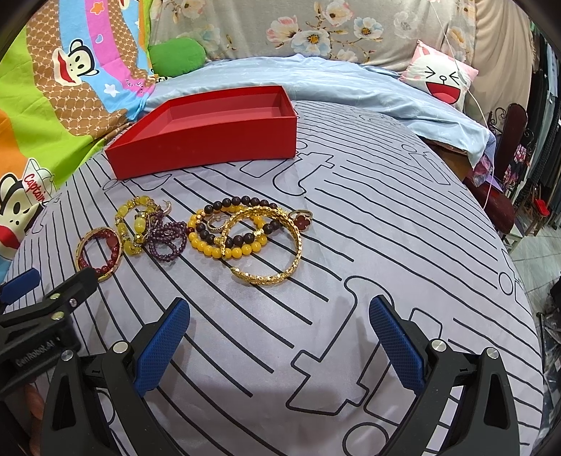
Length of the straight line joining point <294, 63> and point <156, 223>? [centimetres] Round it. Looks like 110 cm.
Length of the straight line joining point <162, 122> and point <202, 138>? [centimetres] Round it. Looks like 23 cm.
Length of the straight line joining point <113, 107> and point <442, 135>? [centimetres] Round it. Looks like 96 cm.
